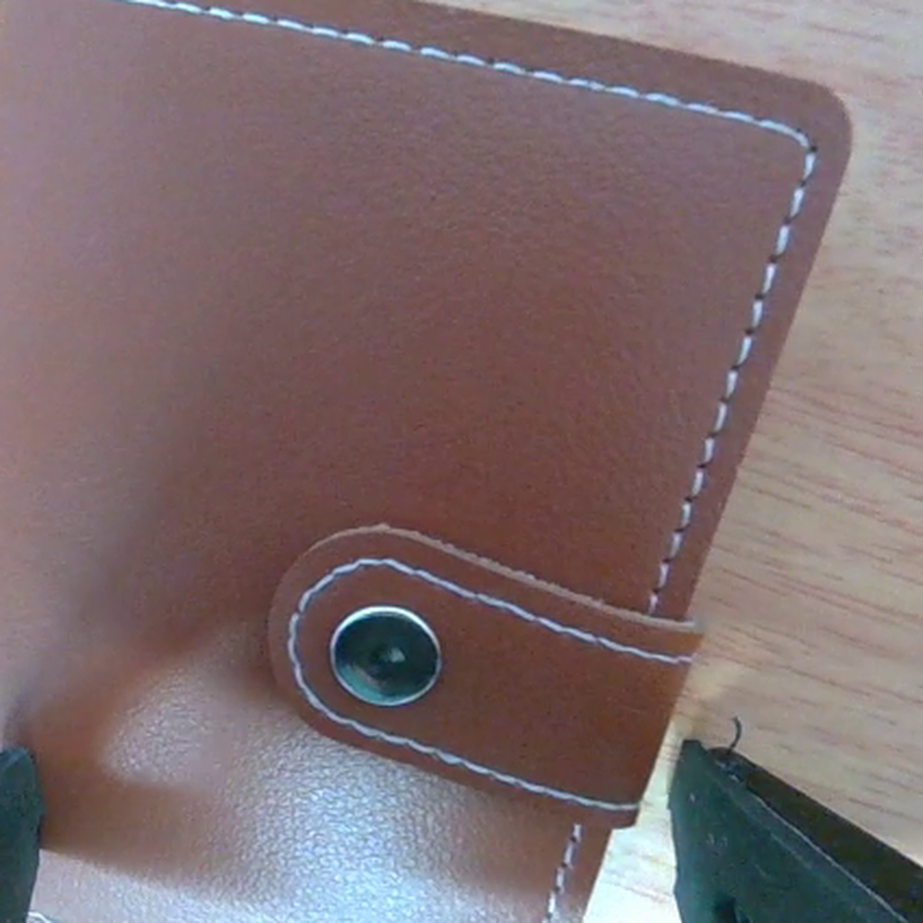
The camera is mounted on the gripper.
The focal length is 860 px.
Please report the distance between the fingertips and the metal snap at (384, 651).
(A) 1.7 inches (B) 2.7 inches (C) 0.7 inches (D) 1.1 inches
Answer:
D
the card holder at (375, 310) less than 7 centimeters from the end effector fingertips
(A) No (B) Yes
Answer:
B
